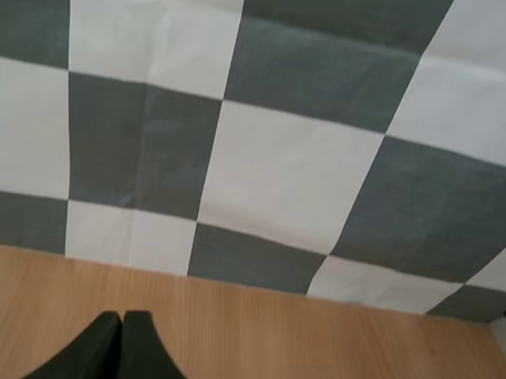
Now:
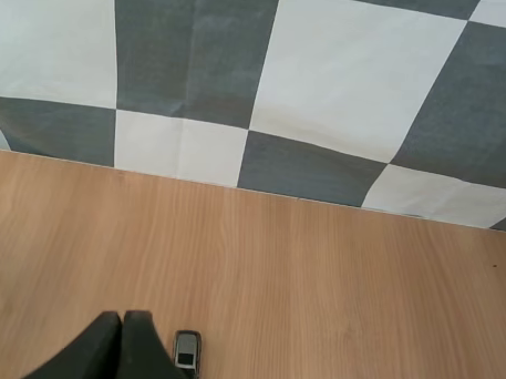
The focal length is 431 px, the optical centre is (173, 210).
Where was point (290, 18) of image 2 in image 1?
[231, 125]
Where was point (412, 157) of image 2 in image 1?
[349, 250]
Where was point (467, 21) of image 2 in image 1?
[384, 135]
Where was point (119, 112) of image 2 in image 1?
[71, 203]
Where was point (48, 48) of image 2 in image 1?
[2, 142]
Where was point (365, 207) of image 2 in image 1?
[311, 295]
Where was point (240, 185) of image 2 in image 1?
[190, 274]
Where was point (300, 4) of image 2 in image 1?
[240, 114]
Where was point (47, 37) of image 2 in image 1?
[1, 132]
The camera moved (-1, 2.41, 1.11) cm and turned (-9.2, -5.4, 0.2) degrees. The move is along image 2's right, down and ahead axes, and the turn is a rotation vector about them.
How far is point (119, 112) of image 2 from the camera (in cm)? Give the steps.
In image 1: (71, 203)
Lens distortion: small
Without the rotation = (71, 203) rotated by (9.2, 5.4, -0.2) degrees = (112, 134)
Disparity in y = 134 − 112 = 22 px
Pixels from centre = 134 − 210 = -76 px
Depth = (focal length × move down − pixels from centre × move ahead) / disparity = (431 × 2.41 − (-76) × 1.11) / 22 = (1038.71 − (-84.36)) / 22 = 1123.07 / 22 = 51.0 cm
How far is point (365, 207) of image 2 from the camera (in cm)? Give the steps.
In image 1: (311, 295)
Lens distortion: small
Without the rotation = (311, 295) rotated by (9.2, 5.4, -0.2) degrees = (354, 226)
Disparity in y = 226 − 207 = 19 px
Pixels from centre = 226 − 210 = 16 px
Depth = (focal length × move down − pixels from centre × move ahead) / disparity = (431 × 2.41 − 16 × 1.11) / 19 = (1038.71 − 17.76) / 19 = 1020.95 / 19 = 53.7 cm
